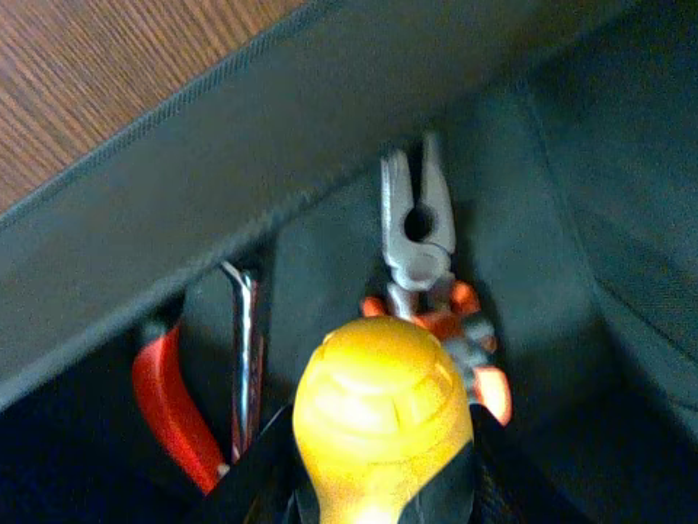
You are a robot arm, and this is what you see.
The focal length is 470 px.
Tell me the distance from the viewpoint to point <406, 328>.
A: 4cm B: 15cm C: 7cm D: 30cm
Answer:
C: 7cm
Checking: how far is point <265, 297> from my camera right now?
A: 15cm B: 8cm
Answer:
A: 15cm
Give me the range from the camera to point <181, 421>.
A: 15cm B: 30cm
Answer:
A: 15cm
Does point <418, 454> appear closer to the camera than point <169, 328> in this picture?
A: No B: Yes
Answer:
B: Yes
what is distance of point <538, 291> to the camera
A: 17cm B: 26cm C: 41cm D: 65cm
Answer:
A: 17cm
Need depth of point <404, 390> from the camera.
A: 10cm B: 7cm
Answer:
B: 7cm
